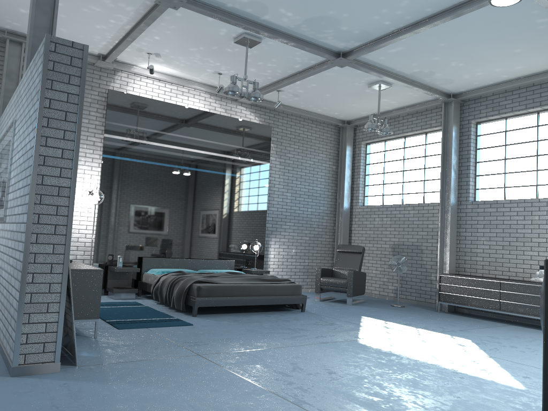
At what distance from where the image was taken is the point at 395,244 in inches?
392

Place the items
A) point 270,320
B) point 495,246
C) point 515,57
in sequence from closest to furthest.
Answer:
point 270,320
point 515,57
point 495,246

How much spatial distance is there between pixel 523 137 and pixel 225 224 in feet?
18.3

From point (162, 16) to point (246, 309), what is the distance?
4392 millimetres

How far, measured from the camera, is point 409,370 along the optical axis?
419 cm

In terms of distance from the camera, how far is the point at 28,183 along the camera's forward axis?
11.8ft

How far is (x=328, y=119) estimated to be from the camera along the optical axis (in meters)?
10.9

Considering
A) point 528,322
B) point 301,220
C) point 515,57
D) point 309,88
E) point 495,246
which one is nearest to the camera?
point 515,57

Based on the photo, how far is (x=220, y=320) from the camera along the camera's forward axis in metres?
6.16

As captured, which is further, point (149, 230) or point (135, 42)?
point (149, 230)

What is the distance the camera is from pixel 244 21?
20.7ft

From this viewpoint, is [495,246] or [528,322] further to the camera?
[495,246]

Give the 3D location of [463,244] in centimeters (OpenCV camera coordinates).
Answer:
(346, 72, 864)

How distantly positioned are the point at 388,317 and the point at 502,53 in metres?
4.28

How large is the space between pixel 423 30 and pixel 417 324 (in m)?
4.03

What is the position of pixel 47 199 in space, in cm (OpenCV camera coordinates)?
(-168, -5, 351)

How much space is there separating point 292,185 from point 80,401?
788cm

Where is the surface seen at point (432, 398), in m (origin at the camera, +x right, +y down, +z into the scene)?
(1.14, 1.39, 3.40)

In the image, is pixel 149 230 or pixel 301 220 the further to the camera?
pixel 301 220

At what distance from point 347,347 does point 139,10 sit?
196 inches

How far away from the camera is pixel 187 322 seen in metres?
5.79

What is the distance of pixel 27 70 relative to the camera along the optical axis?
14.3 ft

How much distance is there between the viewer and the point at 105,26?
268 inches
